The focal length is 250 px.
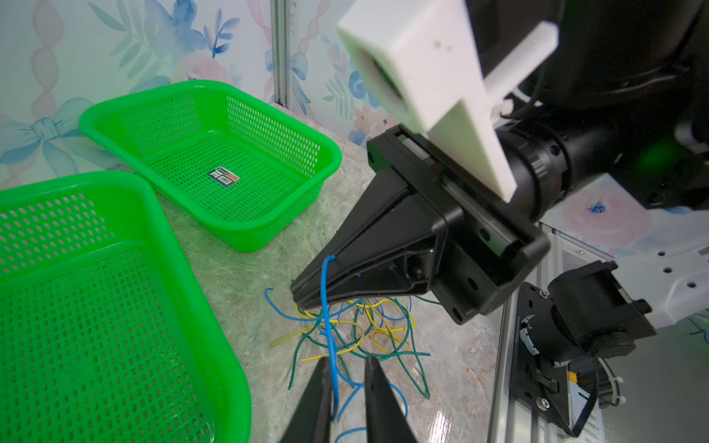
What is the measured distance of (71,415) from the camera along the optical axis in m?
0.240

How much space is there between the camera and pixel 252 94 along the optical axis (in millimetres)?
676

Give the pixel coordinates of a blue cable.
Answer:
(325,307)

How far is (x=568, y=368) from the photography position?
1.164ft

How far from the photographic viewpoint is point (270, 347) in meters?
0.312

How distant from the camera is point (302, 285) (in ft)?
0.411

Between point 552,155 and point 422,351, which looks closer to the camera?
point 552,155

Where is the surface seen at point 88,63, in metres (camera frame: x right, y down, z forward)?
(-0.411, -0.239, 0.390)

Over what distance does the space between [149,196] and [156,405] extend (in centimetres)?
21.9

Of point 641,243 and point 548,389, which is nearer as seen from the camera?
point 548,389

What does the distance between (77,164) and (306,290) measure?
56.4 cm

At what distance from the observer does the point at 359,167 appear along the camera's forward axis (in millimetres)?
585

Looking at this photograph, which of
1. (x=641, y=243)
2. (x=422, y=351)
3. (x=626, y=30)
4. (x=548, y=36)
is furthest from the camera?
(x=641, y=243)

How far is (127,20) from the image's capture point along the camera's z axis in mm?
406

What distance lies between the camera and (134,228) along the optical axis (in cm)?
35.3

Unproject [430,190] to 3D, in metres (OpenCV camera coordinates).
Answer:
(0.037, -0.015, 0.113)

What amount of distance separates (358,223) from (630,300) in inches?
13.20

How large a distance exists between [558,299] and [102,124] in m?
0.706
